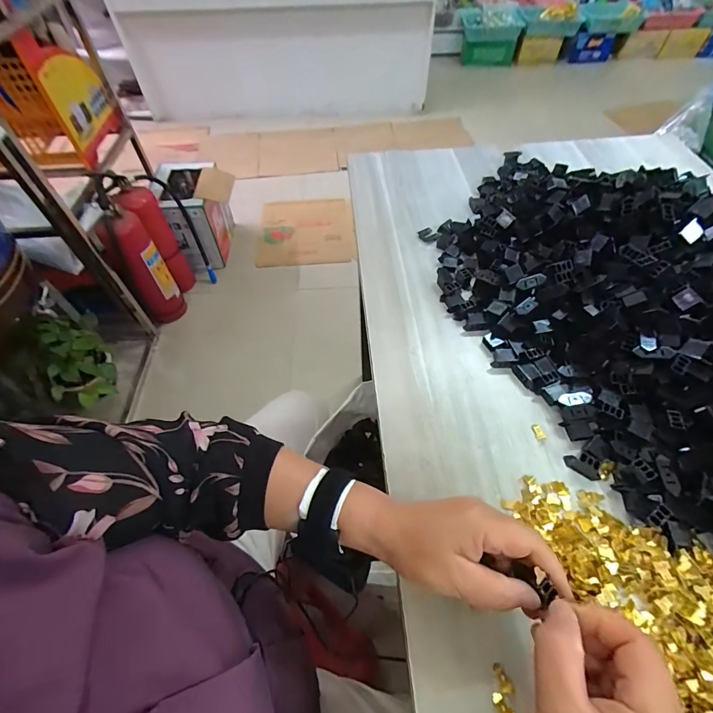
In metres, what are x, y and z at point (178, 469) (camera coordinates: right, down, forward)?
(-0.137, 0.087, 0.294)

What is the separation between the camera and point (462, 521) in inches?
10.43

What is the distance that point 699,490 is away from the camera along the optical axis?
0.310 meters

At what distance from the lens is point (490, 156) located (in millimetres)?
635

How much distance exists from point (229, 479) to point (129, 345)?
1.291m

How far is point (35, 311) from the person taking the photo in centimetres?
98.2

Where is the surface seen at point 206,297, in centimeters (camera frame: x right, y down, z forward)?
(-59.9, -23.5, 152.7)

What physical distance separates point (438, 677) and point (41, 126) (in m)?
1.860

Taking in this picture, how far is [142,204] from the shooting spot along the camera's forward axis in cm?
131.0

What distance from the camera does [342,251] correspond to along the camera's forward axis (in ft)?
5.298

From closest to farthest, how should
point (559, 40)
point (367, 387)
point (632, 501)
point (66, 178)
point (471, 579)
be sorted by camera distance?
point (471, 579), point (632, 501), point (367, 387), point (66, 178), point (559, 40)

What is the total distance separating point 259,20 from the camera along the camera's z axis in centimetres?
191.1

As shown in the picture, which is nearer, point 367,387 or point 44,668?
point 44,668

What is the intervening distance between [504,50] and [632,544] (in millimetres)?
2796

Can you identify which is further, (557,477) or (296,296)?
(296,296)

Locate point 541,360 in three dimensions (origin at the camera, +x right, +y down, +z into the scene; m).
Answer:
(0.197, 0.005, 0.409)

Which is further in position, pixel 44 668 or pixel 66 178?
pixel 66 178

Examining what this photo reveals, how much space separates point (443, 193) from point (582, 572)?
1.724ft

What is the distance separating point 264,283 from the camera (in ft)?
5.238

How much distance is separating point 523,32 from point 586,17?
313 mm

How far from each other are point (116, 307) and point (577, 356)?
4.553 feet

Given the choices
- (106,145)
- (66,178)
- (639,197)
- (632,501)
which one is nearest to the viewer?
(632,501)

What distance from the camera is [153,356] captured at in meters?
1.355
